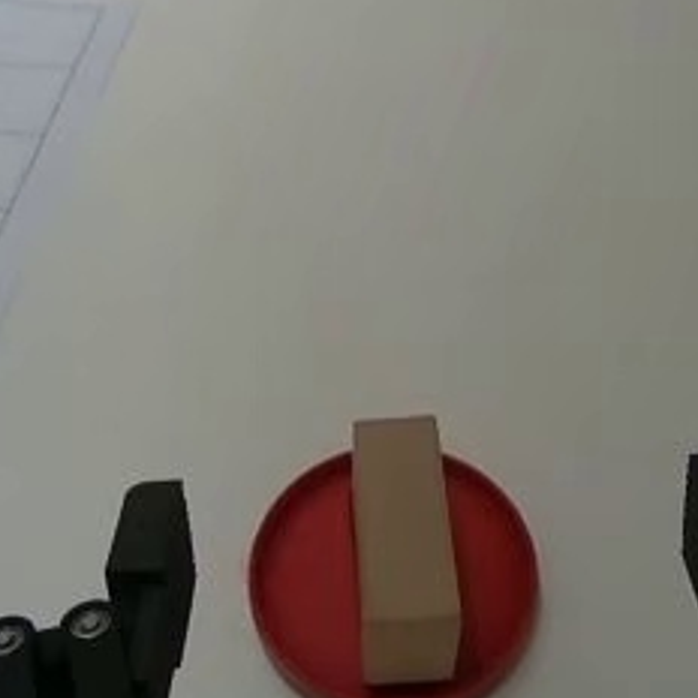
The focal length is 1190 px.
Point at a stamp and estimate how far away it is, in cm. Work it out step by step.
Pixel: (407, 546)
Edge pixels: (400, 420), (414, 684)
Size in pixels = √((414 - 400)² + (684 - 420)²) = 264 px
Real size ≈ 5.9 cm
Distance from the camera = focal length · real size / size in pixels = 1190 · 5.9 / 264 = 26.6 cm
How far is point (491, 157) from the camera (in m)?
0.374
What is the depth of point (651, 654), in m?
0.286
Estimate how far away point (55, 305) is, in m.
0.335
